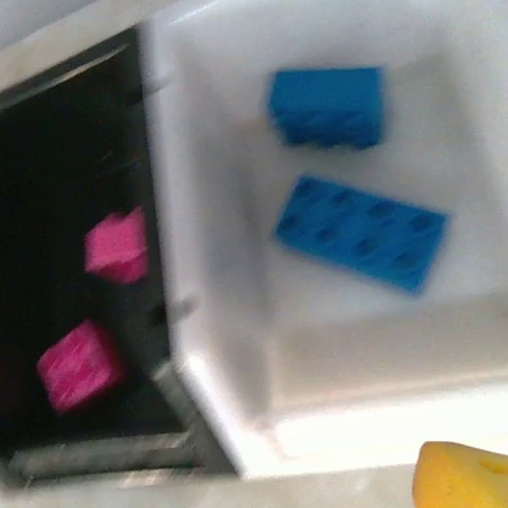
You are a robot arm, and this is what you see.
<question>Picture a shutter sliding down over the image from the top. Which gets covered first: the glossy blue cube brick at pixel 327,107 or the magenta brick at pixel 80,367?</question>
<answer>the glossy blue cube brick</answer>
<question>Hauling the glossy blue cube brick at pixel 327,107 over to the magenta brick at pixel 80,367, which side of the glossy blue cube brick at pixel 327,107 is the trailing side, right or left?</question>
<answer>right</answer>
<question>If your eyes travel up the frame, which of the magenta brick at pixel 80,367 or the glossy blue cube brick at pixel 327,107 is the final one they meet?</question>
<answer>the glossy blue cube brick</answer>
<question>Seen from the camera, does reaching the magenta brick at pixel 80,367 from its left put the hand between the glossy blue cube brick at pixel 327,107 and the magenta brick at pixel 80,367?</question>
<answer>no</answer>
